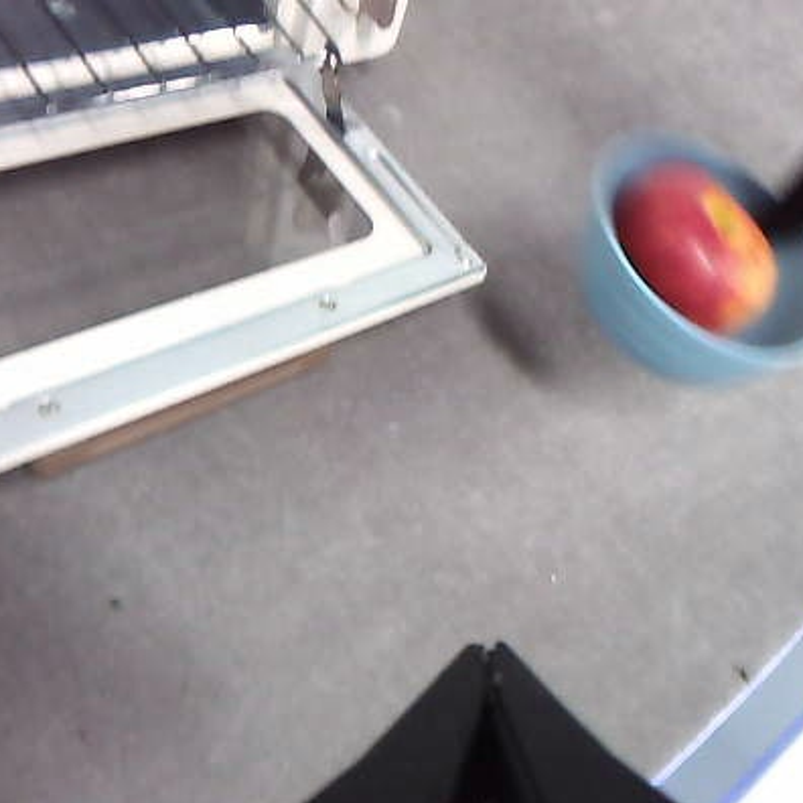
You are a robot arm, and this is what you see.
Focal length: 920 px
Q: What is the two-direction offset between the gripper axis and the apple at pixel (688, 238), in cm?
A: 9.1 right; 3.1 up
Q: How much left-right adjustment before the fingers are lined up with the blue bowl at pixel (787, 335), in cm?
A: 14.3 right
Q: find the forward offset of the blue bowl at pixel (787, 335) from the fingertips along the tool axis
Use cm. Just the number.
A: 33.3
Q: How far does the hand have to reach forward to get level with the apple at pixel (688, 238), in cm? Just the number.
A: 32.9
